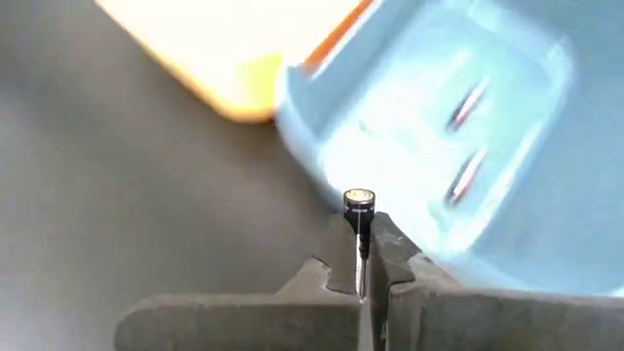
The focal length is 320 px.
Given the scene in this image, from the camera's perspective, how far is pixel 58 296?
0.24 meters

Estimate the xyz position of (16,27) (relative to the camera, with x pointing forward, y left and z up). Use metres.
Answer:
(0.292, 0.280, 0.139)

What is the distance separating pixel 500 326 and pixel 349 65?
203 mm

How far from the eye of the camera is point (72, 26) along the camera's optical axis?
0.29 metres

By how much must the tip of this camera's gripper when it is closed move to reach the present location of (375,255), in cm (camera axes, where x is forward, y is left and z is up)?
(-3.3, -0.4, 0.0)

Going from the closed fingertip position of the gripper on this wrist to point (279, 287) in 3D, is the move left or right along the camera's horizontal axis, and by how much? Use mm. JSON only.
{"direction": "left", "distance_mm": 39}

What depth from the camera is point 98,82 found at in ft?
0.92

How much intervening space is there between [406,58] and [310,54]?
115 millimetres

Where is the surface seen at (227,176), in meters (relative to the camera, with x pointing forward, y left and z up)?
(0.262, 0.073, 0.000)

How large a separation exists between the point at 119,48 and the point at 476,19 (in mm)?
323

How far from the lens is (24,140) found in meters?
0.27

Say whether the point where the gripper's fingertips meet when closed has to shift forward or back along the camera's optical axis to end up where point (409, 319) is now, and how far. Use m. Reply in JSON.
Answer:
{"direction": "back", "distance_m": 0.059}

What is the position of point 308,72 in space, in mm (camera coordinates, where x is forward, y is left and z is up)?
(186, 4, 62)

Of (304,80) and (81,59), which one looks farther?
(81,59)

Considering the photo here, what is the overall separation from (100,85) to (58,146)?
64 millimetres

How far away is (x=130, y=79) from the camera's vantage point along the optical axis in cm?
28.2

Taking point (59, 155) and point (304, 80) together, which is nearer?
point (304, 80)

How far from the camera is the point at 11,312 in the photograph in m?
0.23

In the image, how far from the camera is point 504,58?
0.890 feet

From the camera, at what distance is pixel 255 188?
0.26 metres

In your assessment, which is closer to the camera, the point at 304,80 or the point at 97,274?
the point at 304,80

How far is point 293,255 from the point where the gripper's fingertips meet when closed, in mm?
147

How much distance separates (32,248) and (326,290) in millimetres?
293

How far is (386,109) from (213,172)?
15.1 cm

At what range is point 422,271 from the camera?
2.62 inches
